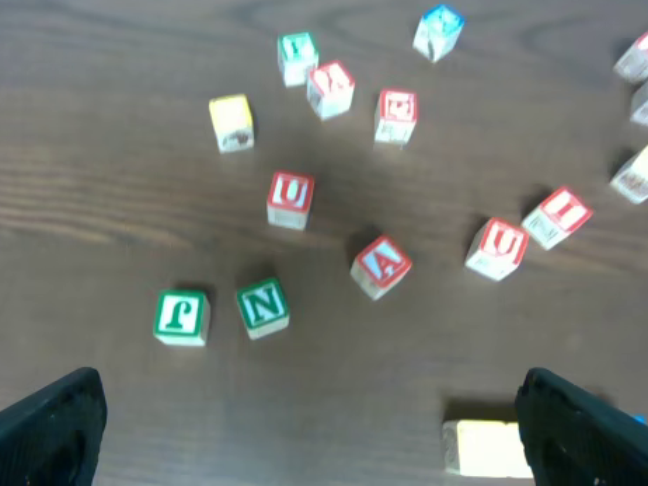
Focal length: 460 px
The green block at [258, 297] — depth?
30.3 cm
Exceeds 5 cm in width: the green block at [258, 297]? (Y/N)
N
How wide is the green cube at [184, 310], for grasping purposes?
3.4 cm
